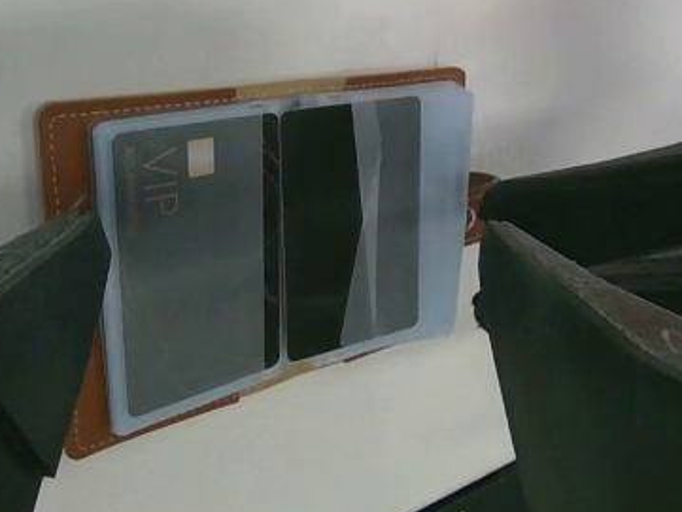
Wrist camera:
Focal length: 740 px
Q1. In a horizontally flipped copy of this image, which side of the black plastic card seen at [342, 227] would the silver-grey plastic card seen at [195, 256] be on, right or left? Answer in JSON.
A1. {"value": "right"}

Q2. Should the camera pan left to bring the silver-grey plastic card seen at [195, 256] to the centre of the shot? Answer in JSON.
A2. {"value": "yes"}

